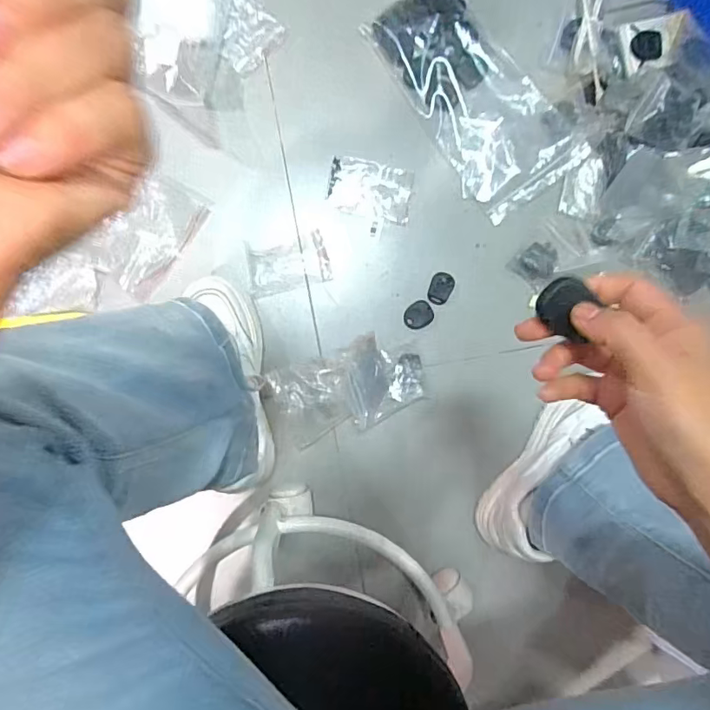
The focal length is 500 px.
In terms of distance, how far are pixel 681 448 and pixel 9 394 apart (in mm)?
297

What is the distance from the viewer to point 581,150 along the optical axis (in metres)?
0.604

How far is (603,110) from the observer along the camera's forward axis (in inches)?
23.97

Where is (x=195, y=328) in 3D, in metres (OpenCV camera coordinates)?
(-0.148, -0.025, 0.467)

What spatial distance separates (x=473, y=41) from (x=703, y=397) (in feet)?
1.802

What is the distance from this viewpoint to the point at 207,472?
42.7 cm

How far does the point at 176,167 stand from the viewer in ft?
2.001

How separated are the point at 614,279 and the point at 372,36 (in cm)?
50.1

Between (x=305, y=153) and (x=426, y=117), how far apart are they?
0.155 metres

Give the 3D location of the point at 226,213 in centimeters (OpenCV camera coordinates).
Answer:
(-15.7, -17.3, 61.9)

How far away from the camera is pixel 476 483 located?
2.139 ft

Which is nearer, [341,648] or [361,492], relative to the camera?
[341,648]

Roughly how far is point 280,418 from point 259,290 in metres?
0.159

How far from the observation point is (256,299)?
0.617m

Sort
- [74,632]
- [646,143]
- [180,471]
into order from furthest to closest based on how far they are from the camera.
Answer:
[646,143]
[180,471]
[74,632]

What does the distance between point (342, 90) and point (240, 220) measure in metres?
0.202

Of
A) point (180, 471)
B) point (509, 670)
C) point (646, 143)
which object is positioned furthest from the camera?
point (509, 670)

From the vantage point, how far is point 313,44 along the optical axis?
61.2 centimetres

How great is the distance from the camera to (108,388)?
0.989ft

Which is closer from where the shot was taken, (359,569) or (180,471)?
(180,471)

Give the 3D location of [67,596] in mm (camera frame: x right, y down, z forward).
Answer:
(-125, 105, 219)

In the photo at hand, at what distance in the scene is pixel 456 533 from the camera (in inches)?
25.63

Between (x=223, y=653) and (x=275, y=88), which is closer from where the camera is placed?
(x=223, y=653)
